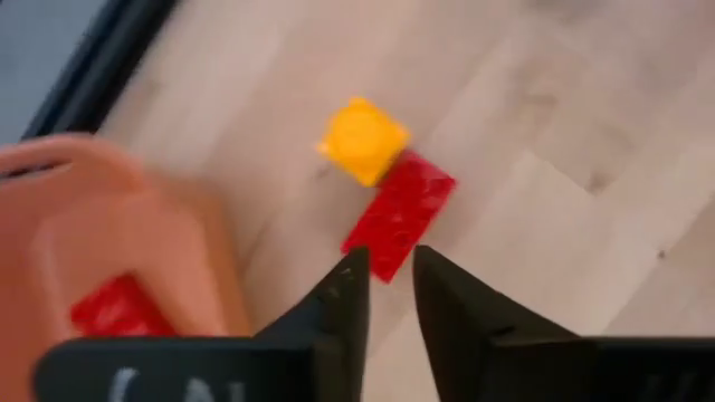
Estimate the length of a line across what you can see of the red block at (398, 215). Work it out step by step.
Physical size ≈ 2.7 cm
Opposite edges: (374, 199), (422, 232)
Size in the image = √((422 − 374)² + (232 − 199)²) = 58 px
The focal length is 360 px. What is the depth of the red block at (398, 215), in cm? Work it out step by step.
Distance = focal length × physical size ÷ size in the image = 360 × 2.7 ÷ 58 = 16.8 cm
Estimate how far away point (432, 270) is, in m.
0.087
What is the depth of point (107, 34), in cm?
18.6
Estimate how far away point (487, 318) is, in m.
0.063
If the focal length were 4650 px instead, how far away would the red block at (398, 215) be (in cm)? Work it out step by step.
Distance = focal length × physical size ÷ size in the image = 4650 × 2.7 ÷ 58 = 216.5 cm
